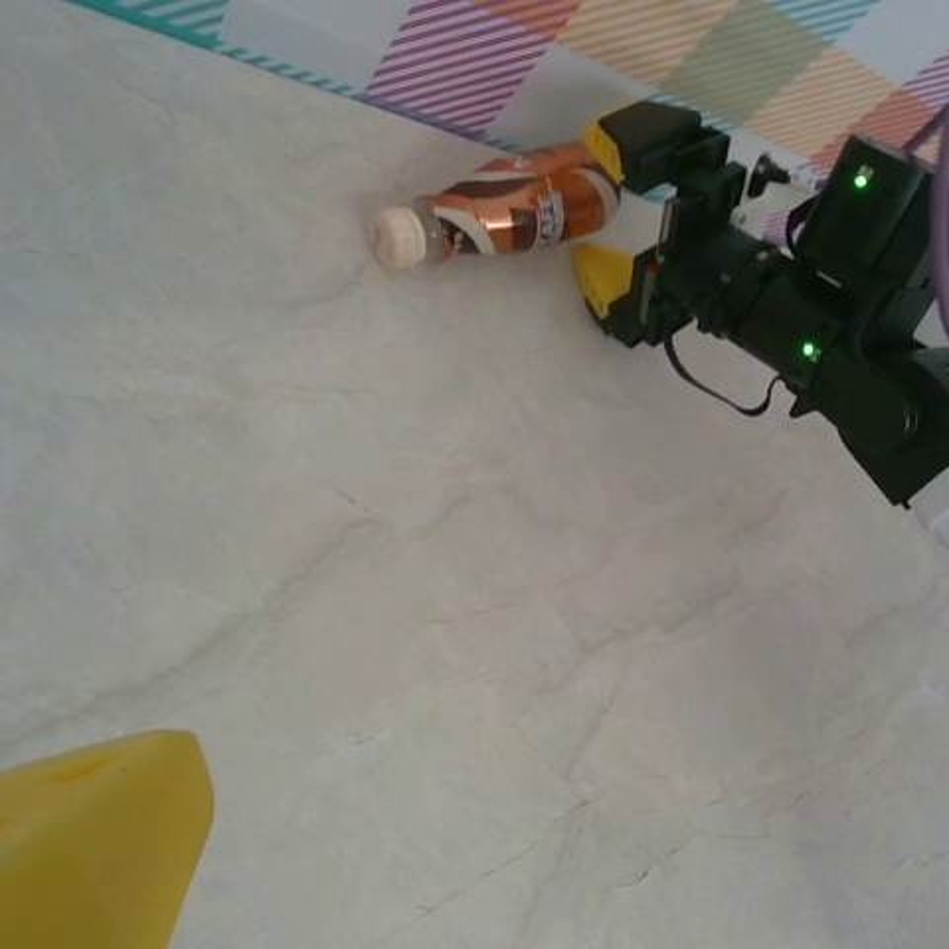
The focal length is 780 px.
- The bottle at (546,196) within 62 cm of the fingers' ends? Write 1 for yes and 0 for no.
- 1
